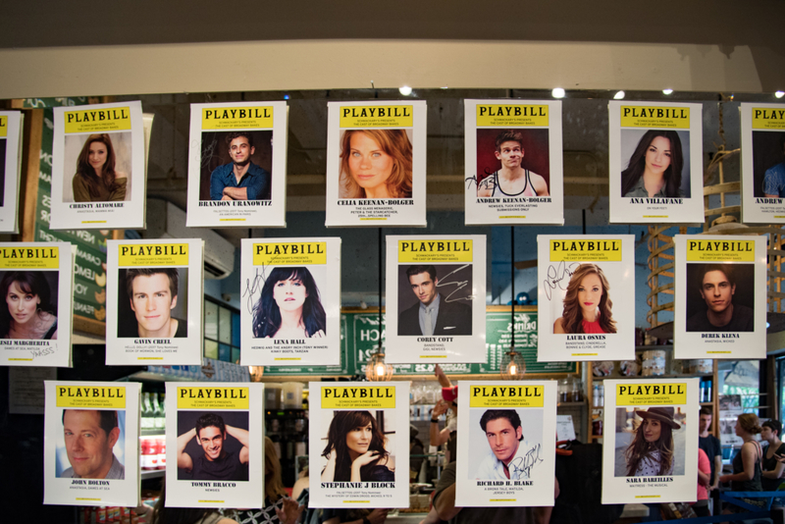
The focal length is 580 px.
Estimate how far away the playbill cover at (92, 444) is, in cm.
164.1
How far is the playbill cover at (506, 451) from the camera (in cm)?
156.9
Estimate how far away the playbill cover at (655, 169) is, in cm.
160.4
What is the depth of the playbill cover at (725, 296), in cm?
158.4
